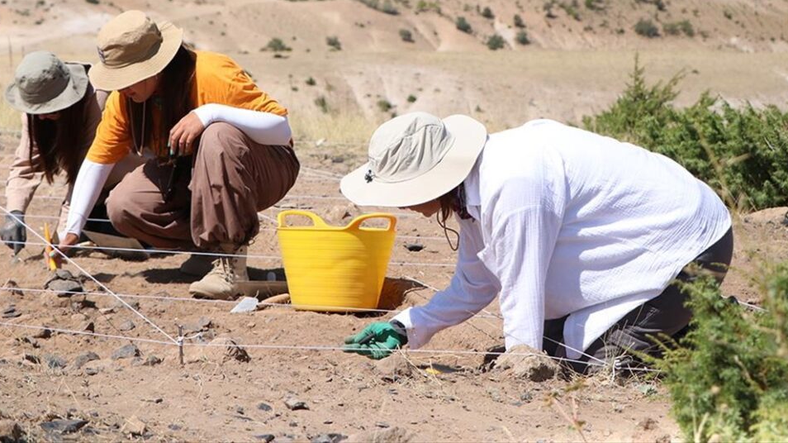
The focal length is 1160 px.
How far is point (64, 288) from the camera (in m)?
4.910
